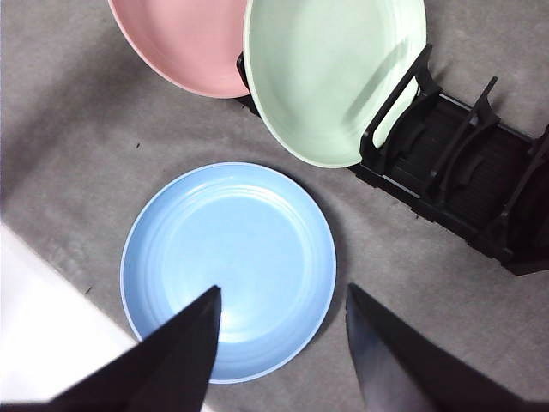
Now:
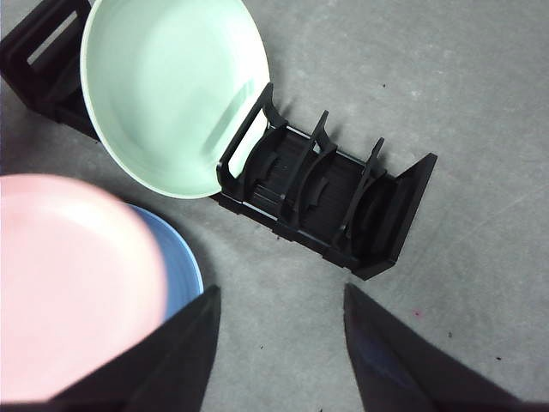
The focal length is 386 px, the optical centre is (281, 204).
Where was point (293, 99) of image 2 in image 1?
[449, 63]
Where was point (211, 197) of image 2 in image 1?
[348, 168]
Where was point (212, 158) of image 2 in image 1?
[354, 126]
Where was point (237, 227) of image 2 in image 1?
[373, 200]
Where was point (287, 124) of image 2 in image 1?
[440, 92]
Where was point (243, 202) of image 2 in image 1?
[382, 176]
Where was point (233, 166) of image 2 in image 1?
[377, 136]
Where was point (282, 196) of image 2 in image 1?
[433, 174]
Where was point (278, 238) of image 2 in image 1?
[417, 217]
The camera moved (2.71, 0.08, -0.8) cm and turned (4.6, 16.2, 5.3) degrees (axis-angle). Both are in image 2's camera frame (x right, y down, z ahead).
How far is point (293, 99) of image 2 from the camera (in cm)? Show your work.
In image 1: (449, 63)
Lens distortion: small
Corrected for the turn = (449, 63) rotated by (-4.6, -16.2, -5.3) degrees = (317, 97)
Disparity in x = 317 - 293 = 24 px
Pixels from centre = 317 - 281 = 36 px
Depth = (focal length * move right - pixels from centre * move ahead) / disparity = (386 * 2.71 - 36 * (-0.8)) / 24 = (1046.06 - (-28.8)) / 24 = 1074.86 / 24 = 44.8 cm
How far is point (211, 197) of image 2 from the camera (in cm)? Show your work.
In image 1: (348, 168)
Lens distortion: small
Corrected for the turn = (348, 168) rotated by (-4.6, -16.2, -5.3) degrees = (236, 198)
Disparity in x = 236 - 211 = 25 px
Pixels from centre = 236 - 281 = -45 px
Depth = (focal length * move right - pixels from centre * move ahead) / disparity = (386 * 2.71 - (-45) * (-0.8)) / 25 = (1046.06 - 36) / 25 = 1010.06 / 25 = 40.4 cm
